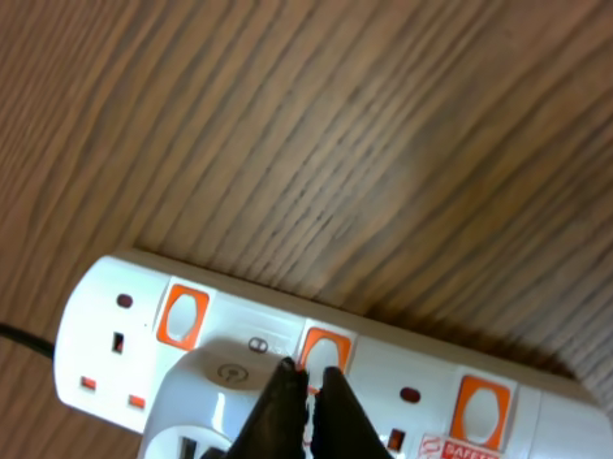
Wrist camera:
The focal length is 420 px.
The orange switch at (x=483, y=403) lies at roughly 13.6 centimeters from the camera.
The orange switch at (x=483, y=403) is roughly 1.6 centimeters across.
